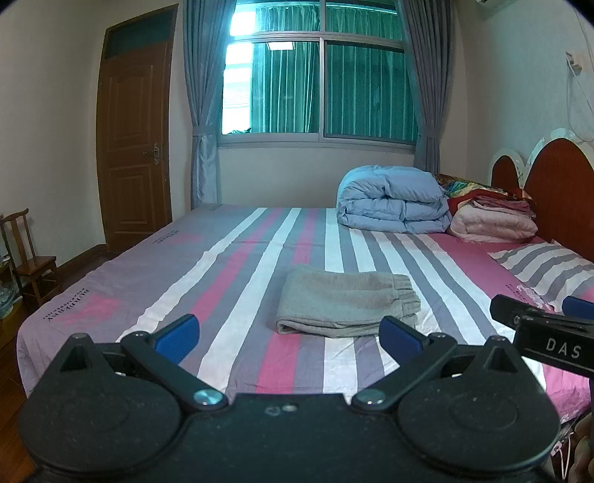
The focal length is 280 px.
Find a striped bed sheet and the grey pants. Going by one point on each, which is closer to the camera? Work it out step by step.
Striped bed sheet: pixel (237, 282), depth ≈ 70.6 cm
Grey pants: pixel (345, 303), depth ≈ 60.6 cm
Comparison: 60.6 < 70.6
Closer to the camera: grey pants
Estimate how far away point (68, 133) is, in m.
1.751
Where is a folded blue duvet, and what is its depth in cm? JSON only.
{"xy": [393, 200], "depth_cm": 119.1}
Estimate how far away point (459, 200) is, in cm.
111.9
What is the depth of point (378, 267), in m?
0.809
